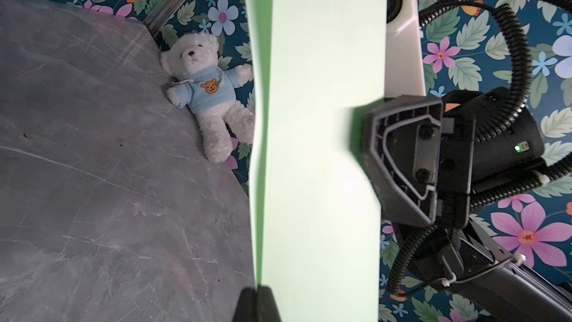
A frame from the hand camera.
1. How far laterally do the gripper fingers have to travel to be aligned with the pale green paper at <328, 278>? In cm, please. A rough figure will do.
right by 3 cm
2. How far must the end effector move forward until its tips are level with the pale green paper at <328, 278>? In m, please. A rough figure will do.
0.02 m
